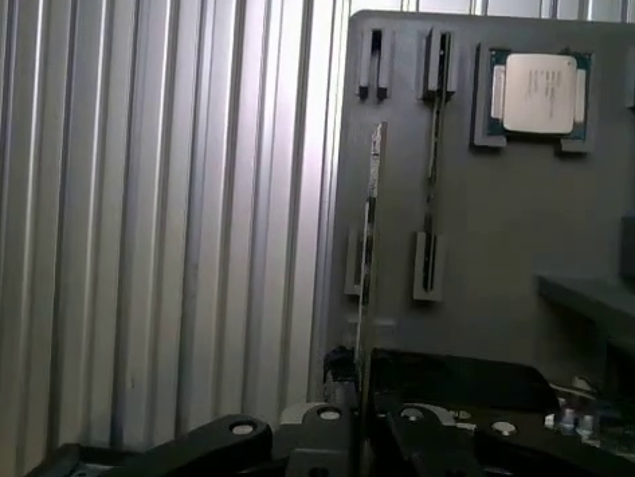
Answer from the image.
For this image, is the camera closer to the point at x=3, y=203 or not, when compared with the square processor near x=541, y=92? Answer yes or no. No.
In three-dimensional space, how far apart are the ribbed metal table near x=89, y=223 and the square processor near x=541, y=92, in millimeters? About 266 millimetres.
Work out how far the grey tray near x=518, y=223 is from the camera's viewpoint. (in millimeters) About 293 millimetres.
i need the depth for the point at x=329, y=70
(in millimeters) About 304 millimetres.
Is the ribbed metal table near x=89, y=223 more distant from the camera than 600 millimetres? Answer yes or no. No.
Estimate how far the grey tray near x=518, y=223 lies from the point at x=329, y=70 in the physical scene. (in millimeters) About 138 millimetres.
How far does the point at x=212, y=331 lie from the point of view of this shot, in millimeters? About 314 millimetres.
